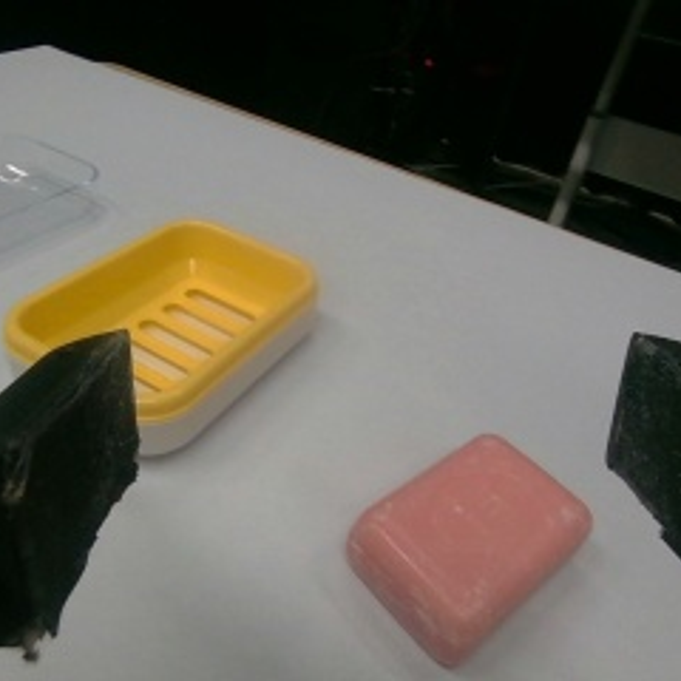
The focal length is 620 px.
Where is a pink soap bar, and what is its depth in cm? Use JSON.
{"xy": [469, 543], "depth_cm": 20.2}
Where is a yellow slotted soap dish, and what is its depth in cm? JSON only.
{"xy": [168, 333], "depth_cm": 29.8}
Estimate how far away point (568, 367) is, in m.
0.332
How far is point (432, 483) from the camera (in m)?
0.221
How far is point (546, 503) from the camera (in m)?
0.218
